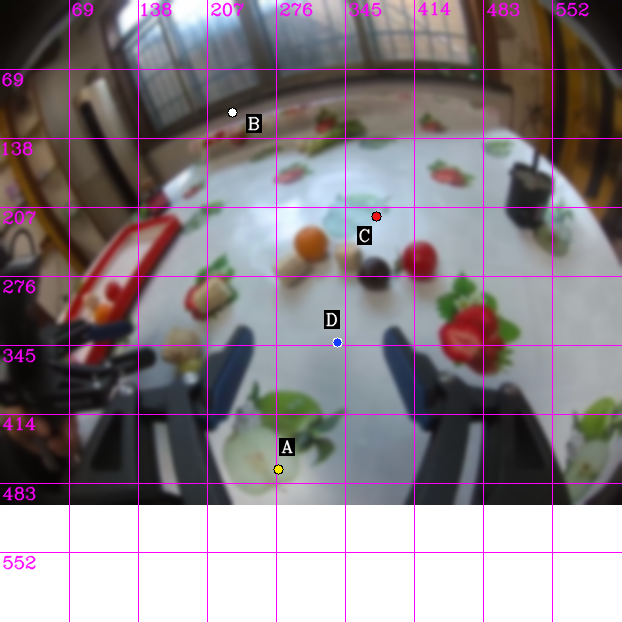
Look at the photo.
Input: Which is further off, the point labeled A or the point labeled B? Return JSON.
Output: {"answer": "point labeled B"}
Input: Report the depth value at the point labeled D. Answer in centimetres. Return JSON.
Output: {"answer_cm": 18.1}
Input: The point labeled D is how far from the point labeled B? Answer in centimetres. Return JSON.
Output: {"answer_cm": 162.2}
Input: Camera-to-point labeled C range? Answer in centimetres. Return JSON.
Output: {"answer_cm": 27.3}
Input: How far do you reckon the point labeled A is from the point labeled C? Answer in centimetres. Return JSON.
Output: {"answer_cm": 27.0}
